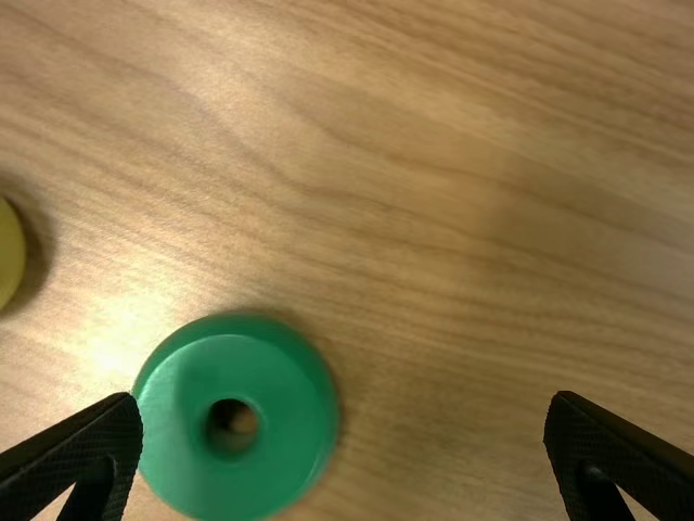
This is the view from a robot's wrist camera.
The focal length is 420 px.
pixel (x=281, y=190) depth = 13 cm
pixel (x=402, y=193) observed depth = 13 cm
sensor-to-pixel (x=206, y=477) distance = 11 cm
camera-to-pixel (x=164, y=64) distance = 13 cm
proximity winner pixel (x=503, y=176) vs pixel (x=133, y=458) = pixel (x=133, y=458)
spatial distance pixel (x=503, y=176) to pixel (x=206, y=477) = 12 cm
